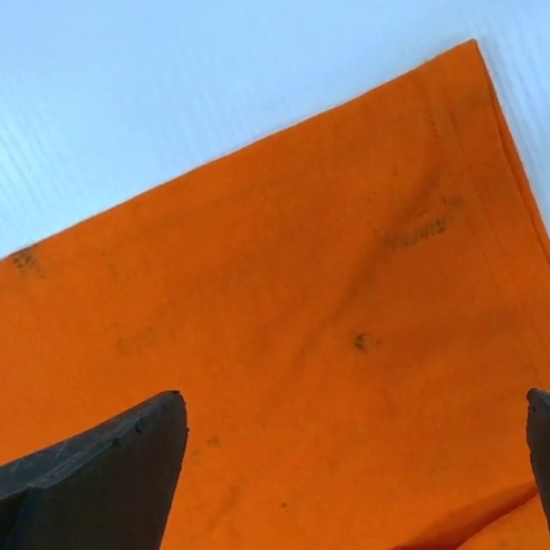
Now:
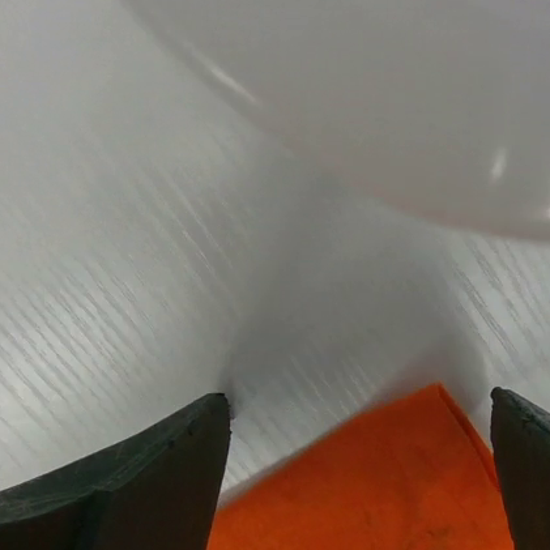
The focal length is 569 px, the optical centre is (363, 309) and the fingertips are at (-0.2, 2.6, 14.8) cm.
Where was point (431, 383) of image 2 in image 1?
[460, 44]
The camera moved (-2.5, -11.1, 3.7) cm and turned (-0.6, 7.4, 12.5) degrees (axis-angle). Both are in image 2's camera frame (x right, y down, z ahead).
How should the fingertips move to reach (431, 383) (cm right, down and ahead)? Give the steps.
In image 1: (460, 44)
Lens distortion: small
With the camera's turn undone = (460, 44) rotated by (0.6, -7.4, -12.5) degrees = (327, 32)
Shift in y = 32 - 383 = -351 px
Pixels from centre = 32 - 309 = -277 px
Depth = (focal length × move down - pixels from centre × move ahead) / shift = (569 × (-11.1) - (-277) × 3.7) / (-351) = (-6315.9 - (-1024.9)) / (-351) = -5291 / (-351) = 15.1 cm
Right of the camera = (x - centre x) × depth / focal length = (431 - 363) × 15.1 / 569 = 1.8 cm
Down from the camera = (y - centre y) × depth / focal length = (383 - 309) × 15.1 / 569 = 2.0 cm
Offset = (right, down, depth) - fingertips = (1.8, 2.0, 15.1) - (-0.2, 2.6, 14.8) = (2.0, -0.6, 0.3) cm
Between the fingers? maybe
